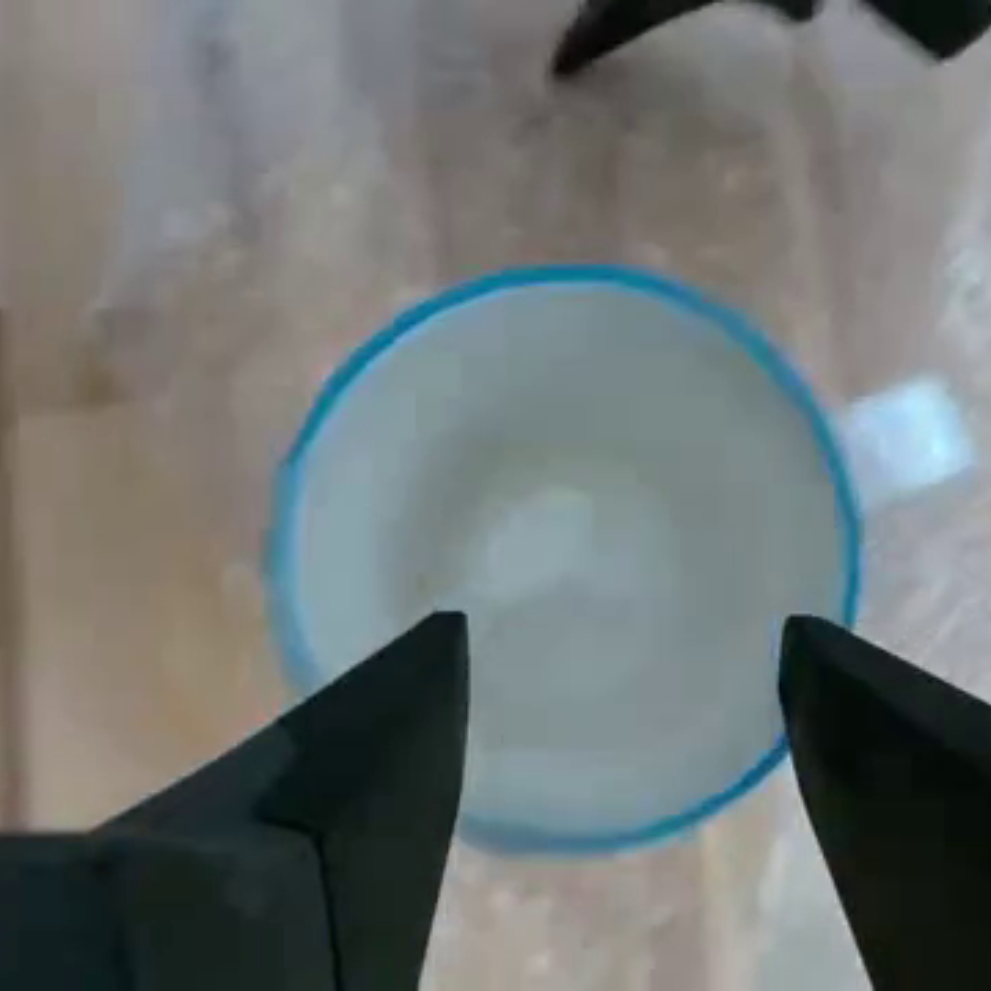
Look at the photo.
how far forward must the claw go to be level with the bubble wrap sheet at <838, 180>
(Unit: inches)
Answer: Approximately 6.2 inches
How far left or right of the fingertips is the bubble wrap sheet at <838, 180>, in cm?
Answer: 6.5 centimetres right
